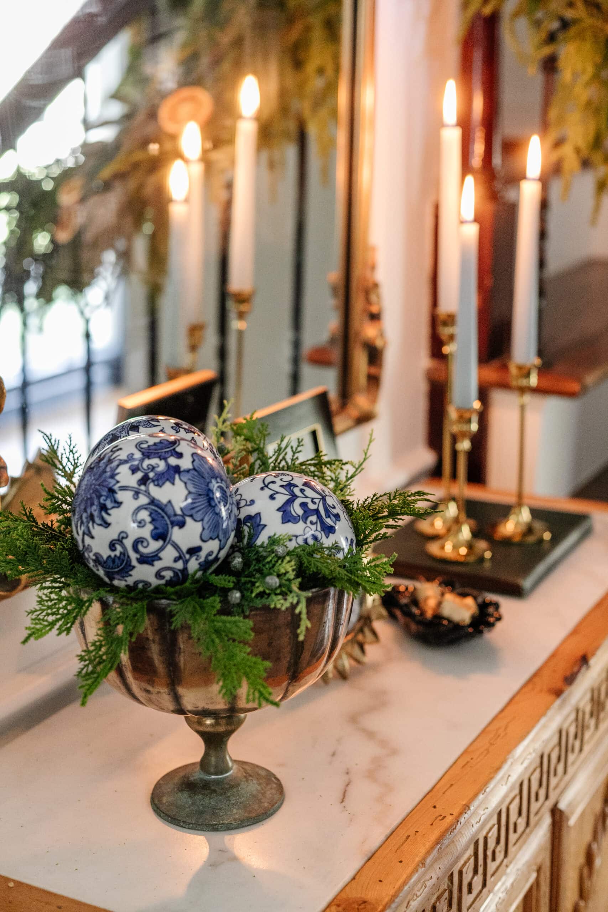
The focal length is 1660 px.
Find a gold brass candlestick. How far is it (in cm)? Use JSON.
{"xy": [448, 502], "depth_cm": 171.7}
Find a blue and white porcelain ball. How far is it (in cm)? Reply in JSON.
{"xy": [152, 511], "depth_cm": 113.8}
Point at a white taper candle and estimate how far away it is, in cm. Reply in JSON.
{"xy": [467, 304], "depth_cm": 170.8}
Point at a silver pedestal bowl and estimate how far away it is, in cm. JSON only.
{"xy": [209, 714], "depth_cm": 120.5}
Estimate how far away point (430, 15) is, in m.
1.989
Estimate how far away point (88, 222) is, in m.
1.460
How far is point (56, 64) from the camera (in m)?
1.411
